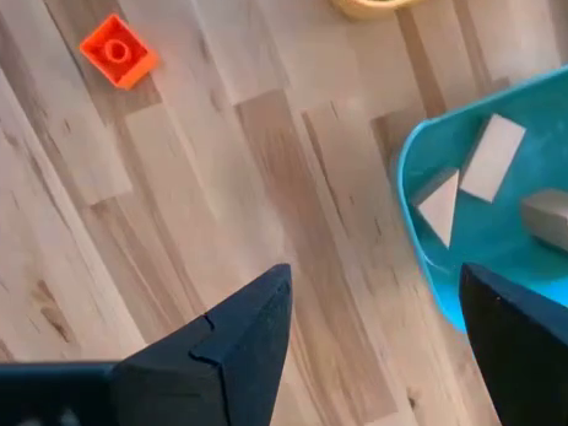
Where do I need to move, side to side and up and down, to be pointing at the red-orange block at (112, 47), in mm? Format: JSON Use signs: + is right and up.
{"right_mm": -157, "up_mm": 67}
Along the approach direction, how far is the red-orange block at (112, 47) past the fingertips, in mm? Format: JSON
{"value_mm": 175}
